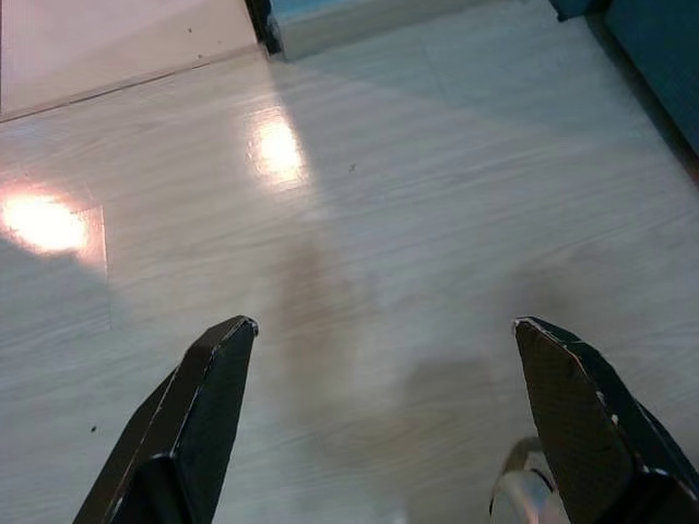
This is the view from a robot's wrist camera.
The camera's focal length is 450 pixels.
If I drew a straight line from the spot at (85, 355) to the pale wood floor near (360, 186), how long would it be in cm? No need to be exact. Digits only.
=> 41
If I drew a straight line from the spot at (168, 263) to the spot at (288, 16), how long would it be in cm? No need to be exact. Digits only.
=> 39
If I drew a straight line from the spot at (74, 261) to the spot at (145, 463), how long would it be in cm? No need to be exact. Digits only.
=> 63
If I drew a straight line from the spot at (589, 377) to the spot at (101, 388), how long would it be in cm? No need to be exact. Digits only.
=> 57
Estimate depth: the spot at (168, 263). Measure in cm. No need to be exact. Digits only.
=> 58
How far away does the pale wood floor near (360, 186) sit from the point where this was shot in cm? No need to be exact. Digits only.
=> 60
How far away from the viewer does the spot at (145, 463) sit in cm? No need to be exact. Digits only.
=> 6
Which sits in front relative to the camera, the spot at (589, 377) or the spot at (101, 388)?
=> spot at (589, 377)
